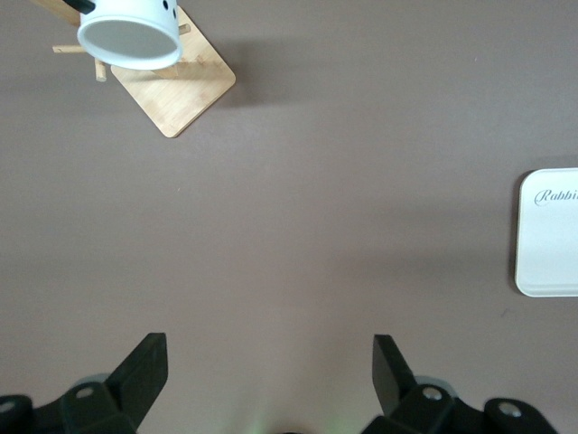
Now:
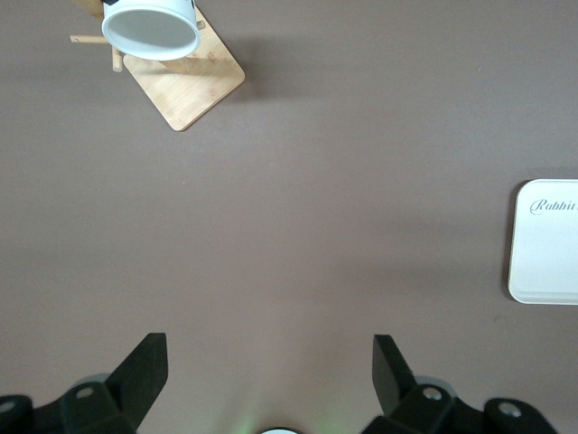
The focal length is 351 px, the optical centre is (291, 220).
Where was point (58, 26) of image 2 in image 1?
[42, 36]
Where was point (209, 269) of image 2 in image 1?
[209, 277]
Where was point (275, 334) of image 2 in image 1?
[279, 339]
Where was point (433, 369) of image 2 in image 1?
[441, 367]
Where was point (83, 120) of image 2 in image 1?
[73, 131]
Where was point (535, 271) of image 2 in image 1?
[542, 264]
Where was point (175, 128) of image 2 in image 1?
[167, 135]
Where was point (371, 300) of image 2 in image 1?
[376, 301]
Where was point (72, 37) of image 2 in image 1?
[55, 47]
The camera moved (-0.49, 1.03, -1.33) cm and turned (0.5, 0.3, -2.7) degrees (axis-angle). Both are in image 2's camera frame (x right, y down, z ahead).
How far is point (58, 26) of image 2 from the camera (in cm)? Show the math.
Match in image 1: (42, 36)
Lens distortion: small
With the camera's turn undone = (42, 36) rotated by (-0.5, -0.3, 2.7) degrees = (49, 28)
Parallax in x = 49 - 58 = -9 px, too small to triangulate
Depth: about 61.4 cm
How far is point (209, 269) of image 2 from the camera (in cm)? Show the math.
Match in image 1: (209, 277)
Lens distortion: small
With the camera's turn undone = (209, 277) rotated by (-0.5, -0.3, 2.7) degrees = (204, 276)
Parallax in y = 276 - 269 = 7 px, too small to triangulate
Depth: about 65.9 cm
